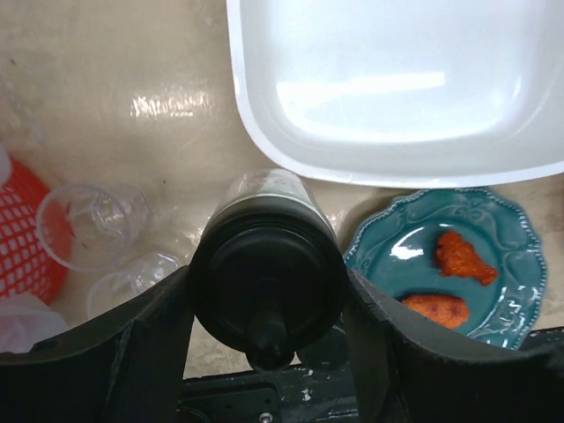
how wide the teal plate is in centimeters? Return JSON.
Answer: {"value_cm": 10.6}
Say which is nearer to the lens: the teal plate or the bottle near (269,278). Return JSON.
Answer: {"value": "bottle"}
